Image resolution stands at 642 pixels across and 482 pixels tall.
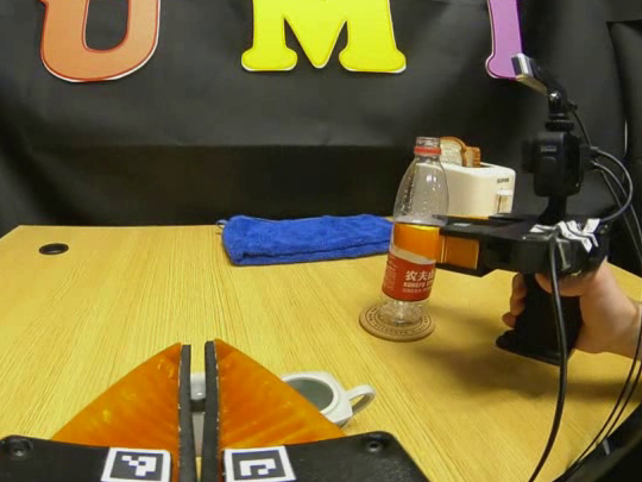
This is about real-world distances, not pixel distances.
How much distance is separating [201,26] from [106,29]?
0.683 ft

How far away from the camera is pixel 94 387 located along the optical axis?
0.261 m

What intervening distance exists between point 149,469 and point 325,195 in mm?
752

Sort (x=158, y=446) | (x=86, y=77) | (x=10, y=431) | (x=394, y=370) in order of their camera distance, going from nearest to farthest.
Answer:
(x=158, y=446)
(x=10, y=431)
(x=394, y=370)
(x=86, y=77)

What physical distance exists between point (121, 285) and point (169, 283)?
66 millimetres

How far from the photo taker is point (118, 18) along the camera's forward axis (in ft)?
1.884

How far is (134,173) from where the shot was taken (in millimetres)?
680

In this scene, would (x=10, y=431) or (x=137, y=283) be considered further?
(x=137, y=283)

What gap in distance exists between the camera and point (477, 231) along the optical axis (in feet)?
1.008

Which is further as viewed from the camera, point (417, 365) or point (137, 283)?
point (137, 283)

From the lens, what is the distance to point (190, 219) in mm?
749

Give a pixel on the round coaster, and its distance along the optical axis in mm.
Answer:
(396, 323), 424 mm

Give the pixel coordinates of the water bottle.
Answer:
(415,233)

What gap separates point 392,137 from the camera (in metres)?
0.775

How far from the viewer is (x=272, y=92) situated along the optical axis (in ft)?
2.287

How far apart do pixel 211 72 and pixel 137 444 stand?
0.744 m

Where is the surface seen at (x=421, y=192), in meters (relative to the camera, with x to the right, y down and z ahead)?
(0.104, -0.052, 0.376)

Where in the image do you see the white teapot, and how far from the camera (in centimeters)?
[327,395], 23.1 centimeters

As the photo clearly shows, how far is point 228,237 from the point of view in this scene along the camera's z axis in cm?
62.0

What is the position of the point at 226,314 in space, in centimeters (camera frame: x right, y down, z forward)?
(-10.5, 9.9, 42.6)
